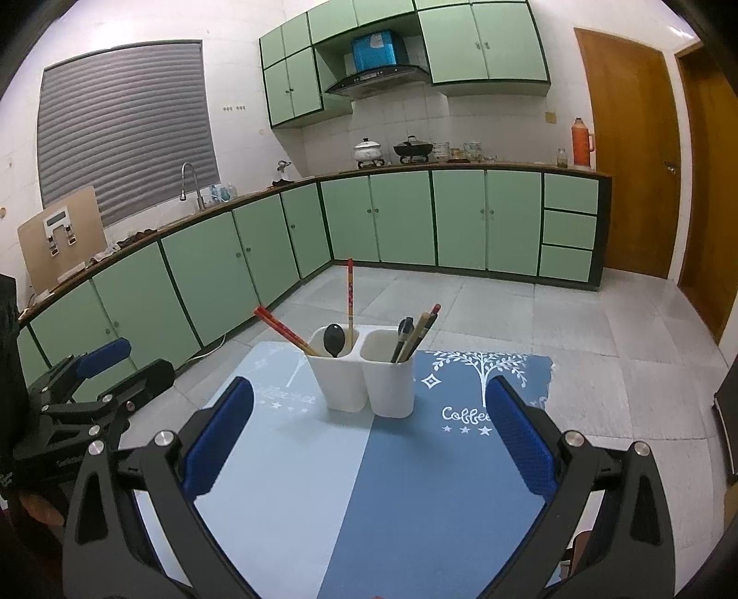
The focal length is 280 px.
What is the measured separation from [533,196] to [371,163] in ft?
4.176

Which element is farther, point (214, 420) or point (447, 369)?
point (447, 369)

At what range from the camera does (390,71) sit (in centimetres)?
146.9

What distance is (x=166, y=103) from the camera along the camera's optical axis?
49.78 inches

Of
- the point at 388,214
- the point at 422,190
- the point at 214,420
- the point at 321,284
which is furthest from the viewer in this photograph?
the point at 321,284

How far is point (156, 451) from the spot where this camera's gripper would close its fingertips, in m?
0.097

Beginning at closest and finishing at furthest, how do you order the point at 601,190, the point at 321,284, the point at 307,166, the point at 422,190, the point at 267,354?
the point at 267,354 < the point at 601,190 < the point at 422,190 < the point at 321,284 < the point at 307,166

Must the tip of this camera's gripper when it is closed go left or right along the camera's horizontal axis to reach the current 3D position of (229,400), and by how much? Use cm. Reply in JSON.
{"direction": "left", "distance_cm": 5.3}

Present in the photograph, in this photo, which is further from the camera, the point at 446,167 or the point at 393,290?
the point at 393,290

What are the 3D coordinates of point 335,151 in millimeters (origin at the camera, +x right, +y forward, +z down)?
(-339, 2469, -1464)

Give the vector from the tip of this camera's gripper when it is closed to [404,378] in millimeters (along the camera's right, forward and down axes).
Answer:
(43, 227, 64)

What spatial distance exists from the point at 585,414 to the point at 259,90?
10.613 feet

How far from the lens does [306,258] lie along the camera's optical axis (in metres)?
2.140

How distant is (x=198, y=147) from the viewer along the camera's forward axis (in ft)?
5.350

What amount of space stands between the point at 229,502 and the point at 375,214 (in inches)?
78.36

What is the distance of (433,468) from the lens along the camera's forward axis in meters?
0.316

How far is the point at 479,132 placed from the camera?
1.799 m

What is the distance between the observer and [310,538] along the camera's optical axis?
0.242 metres

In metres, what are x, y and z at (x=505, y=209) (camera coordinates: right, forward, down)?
(0.837, 1.553, -0.573)

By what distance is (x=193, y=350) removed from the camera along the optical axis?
139.7 cm

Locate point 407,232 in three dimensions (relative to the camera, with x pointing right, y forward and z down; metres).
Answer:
(0.266, 1.983, -0.497)

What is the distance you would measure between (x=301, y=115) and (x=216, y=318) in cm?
176.6

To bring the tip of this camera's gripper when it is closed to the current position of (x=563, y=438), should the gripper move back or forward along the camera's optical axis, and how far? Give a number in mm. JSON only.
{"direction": "back", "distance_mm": 64}

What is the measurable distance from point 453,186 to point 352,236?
2.998ft

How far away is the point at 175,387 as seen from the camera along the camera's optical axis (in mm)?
1245

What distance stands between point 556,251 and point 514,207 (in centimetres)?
39.3

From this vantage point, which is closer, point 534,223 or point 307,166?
point 534,223
